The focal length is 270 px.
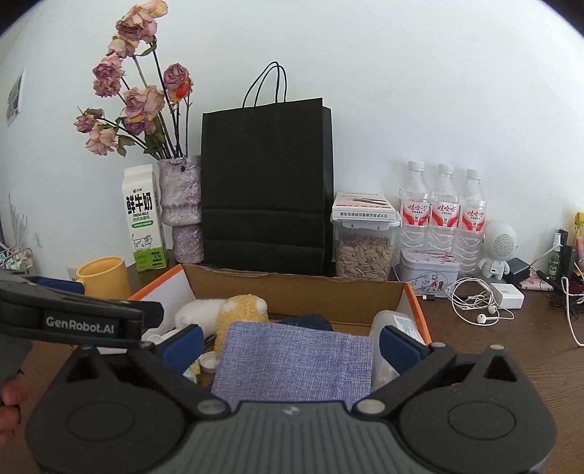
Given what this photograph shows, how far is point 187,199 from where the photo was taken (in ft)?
1.724

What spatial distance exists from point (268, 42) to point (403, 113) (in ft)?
1.120

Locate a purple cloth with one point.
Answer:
[295,365]

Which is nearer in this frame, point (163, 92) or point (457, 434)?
point (457, 434)

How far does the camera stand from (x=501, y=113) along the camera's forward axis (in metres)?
0.378

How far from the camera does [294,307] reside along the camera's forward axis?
14.60 inches

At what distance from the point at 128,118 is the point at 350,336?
525mm

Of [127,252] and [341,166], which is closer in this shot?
[341,166]

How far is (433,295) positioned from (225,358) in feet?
1.180

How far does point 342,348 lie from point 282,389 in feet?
0.202

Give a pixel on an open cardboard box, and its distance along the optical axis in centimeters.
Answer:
(292, 288), 36.0 centimeters

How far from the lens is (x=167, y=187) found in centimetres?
51.6

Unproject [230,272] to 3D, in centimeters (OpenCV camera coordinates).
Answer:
(-8.9, 1.3, 37.7)

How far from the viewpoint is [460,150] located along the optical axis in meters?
0.440

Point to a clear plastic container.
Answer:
(394, 325)

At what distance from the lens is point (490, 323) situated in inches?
13.29

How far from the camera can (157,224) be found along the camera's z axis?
535 mm

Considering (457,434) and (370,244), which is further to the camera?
(370,244)

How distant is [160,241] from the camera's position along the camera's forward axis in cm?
55.0

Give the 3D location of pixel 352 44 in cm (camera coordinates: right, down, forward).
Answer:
(12.6, -45.9, 42.1)
